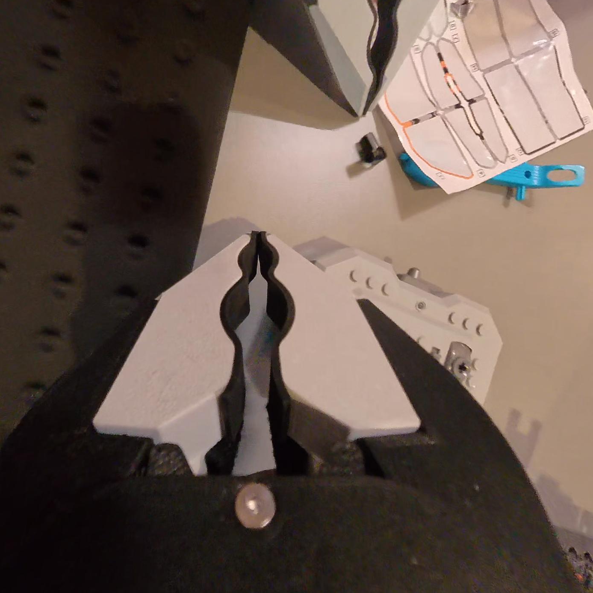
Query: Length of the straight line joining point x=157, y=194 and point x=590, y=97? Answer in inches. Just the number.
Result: 10.8
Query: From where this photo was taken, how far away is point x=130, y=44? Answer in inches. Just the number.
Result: 5.0
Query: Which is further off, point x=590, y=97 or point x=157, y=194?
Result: point x=590, y=97
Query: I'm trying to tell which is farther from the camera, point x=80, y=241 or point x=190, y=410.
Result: point x=80, y=241
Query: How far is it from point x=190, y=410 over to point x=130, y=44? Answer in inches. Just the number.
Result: 5.8
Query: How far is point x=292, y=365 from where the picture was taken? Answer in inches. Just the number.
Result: 3.1
